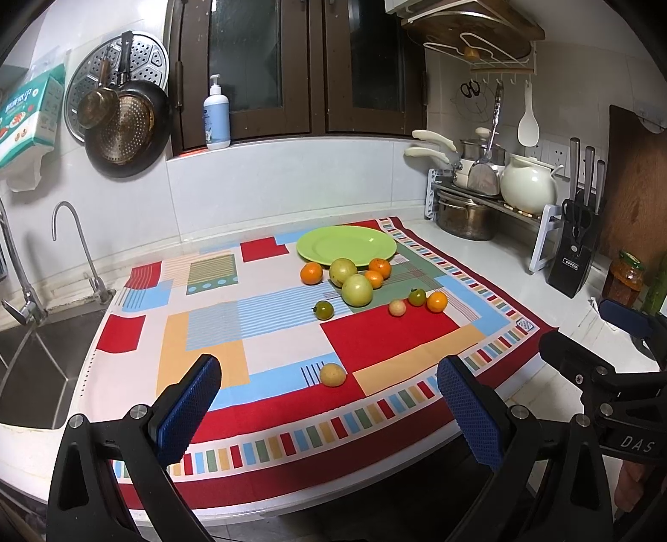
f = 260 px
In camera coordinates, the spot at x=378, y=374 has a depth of 11.4 inches.
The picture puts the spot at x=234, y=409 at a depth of 9.6 inches.
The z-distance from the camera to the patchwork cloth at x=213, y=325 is 14.5 inches.
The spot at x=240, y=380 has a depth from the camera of 11.0 inches.
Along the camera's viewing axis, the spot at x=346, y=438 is 8.5 inches out.
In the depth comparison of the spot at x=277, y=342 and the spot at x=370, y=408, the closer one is the spot at x=370, y=408.
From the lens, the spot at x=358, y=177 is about 26.8 inches away.
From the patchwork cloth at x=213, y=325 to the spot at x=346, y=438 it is 10.3 inches.
